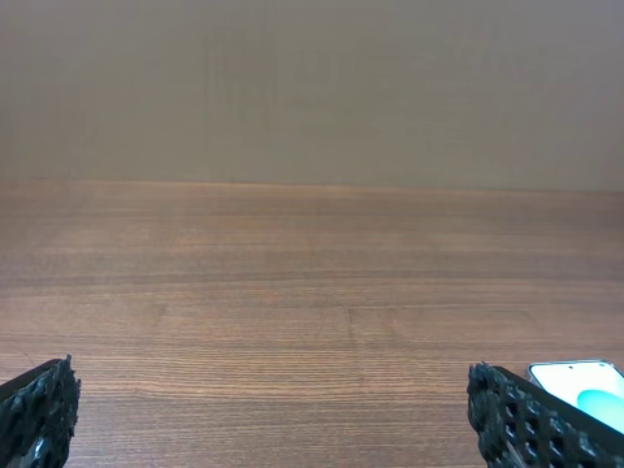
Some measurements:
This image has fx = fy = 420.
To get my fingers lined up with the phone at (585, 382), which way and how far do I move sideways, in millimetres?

right 228 millimetres

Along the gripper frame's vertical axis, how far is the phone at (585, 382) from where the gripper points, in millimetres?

down 164 millimetres

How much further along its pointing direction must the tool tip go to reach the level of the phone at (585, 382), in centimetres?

16.1 centimetres

